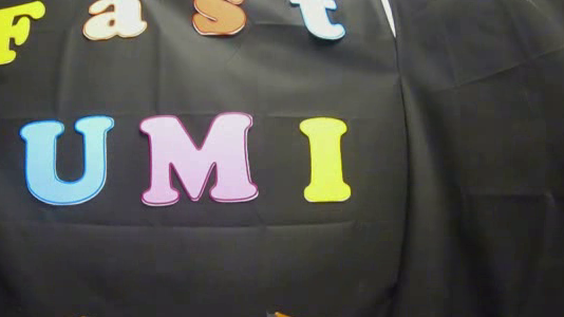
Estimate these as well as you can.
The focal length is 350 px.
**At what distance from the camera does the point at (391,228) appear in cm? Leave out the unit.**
114.3

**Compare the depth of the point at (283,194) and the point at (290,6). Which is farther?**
point at (290,6)

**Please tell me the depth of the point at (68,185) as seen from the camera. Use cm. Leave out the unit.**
94.4

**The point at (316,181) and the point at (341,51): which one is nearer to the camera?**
point at (316,181)

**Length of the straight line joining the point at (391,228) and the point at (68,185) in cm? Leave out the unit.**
109.2

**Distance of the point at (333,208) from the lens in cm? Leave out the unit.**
111.0

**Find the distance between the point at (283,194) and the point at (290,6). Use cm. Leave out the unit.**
96.0

